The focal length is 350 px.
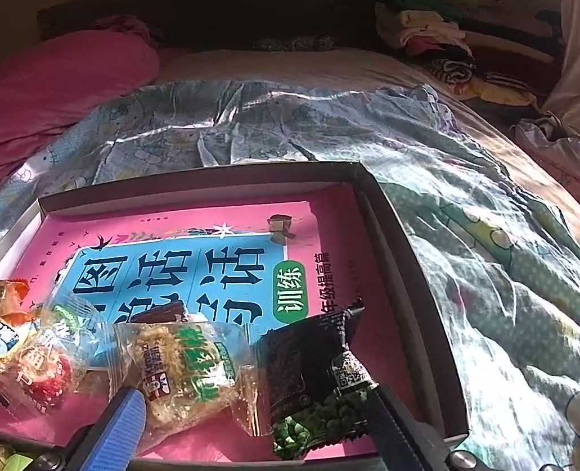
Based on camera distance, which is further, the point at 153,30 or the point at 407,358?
the point at 153,30

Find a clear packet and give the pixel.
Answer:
(189, 383)

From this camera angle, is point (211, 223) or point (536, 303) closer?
point (536, 303)

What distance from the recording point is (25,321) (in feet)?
0.514

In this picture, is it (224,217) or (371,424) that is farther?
(224,217)

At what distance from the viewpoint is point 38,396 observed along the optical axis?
11.9 cm

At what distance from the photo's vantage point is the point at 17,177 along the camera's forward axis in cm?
38.4

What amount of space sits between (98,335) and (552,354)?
272 mm

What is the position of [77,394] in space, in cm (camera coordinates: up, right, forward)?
(-8.0, -11.1, 14.1)

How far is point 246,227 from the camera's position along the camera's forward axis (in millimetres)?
254

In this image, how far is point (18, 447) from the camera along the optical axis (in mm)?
90

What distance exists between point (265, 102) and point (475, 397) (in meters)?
0.476

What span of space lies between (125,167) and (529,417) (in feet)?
1.453

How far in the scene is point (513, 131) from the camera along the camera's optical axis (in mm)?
1204

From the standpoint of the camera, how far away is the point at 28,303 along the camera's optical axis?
0.645 feet

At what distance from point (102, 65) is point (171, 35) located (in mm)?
1245

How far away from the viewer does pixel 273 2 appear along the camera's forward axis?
1.597 meters

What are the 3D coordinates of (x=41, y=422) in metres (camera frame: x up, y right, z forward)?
(-0.091, -0.129, 0.124)
